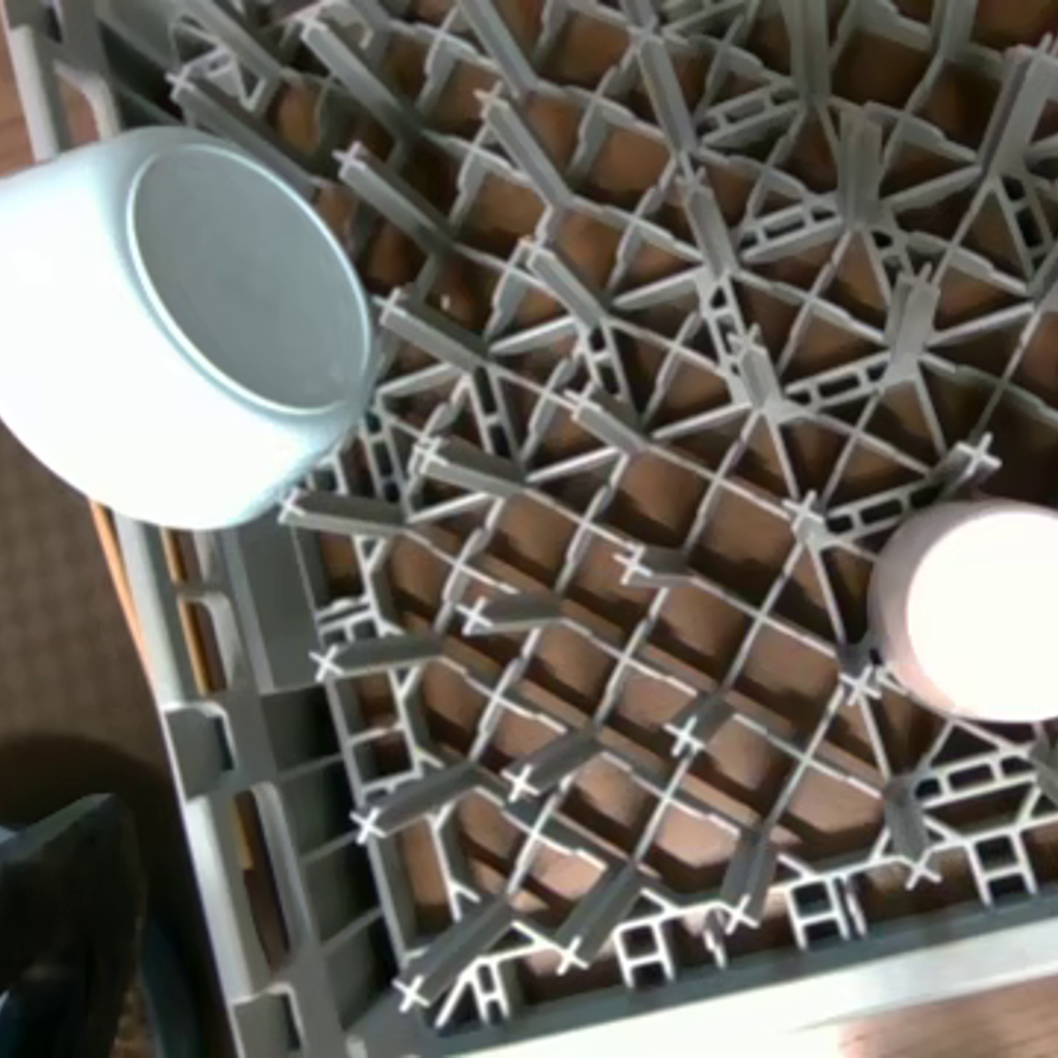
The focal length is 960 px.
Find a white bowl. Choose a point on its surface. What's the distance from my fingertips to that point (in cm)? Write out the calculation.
Where the fingertips would meet: at (638, 874), depth: about 9.5 cm
White bowl: at (151, 277), depth: about 23.8 cm
Ahead = object depth - fingertip depth = 23.8 - 9.5 = 14.3 cm
Right of the fingertips: about -12.2 cm
Down from the fingertips: about -9.6 cm
Straight-line distance = sqrt(ahead^2 + right^2 + down^2) = sqrt(14.3^2 + (-12.2)^2 + (-9.6)^2) = 21.1 cm
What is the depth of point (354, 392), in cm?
29.5
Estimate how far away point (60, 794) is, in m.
0.42
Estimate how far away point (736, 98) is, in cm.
37.5
